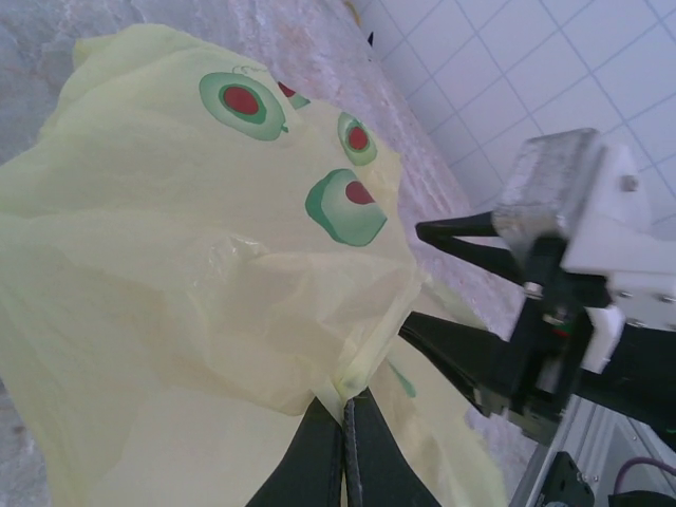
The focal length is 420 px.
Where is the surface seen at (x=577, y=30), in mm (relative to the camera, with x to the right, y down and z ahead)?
(305, -285, 518)

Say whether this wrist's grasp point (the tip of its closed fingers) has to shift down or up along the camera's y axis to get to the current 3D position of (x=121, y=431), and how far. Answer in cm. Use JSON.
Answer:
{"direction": "down", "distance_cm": 6.5}

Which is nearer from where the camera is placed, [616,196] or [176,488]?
[616,196]

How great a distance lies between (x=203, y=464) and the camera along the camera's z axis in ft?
0.797

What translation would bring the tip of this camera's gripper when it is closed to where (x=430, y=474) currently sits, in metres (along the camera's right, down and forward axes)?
(0.081, 0.159, 0.263)

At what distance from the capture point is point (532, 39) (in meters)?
0.553

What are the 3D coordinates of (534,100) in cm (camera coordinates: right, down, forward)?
(27.9, -21.7, 57.7)

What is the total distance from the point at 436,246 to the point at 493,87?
0.466m

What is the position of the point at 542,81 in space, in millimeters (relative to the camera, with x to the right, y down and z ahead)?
(282, -238, 563)

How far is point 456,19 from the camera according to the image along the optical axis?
604 millimetres

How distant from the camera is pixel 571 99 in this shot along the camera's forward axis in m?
0.548

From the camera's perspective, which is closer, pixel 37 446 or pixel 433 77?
pixel 37 446

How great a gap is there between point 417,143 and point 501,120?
136mm

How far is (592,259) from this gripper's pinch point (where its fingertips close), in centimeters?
8.0

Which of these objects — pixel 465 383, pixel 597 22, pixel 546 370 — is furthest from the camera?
pixel 597 22

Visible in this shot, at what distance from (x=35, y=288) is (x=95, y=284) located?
0.100ft

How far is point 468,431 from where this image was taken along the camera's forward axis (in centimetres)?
41.5

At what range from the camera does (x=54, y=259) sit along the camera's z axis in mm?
230

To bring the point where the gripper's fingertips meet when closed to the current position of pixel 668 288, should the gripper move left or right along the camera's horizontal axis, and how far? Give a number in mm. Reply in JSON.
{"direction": "right", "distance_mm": 84}

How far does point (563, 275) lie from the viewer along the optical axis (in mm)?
122

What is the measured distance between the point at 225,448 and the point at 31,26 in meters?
0.359

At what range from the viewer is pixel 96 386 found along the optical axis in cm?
22.8

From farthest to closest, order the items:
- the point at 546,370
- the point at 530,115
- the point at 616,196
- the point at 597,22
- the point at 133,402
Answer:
the point at 530,115
the point at 597,22
the point at 133,402
the point at 546,370
the point at 616,196

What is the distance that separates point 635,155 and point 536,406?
0.512 m

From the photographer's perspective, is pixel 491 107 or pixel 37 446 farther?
pixel 491 107

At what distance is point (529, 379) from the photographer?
16.6 centimetres
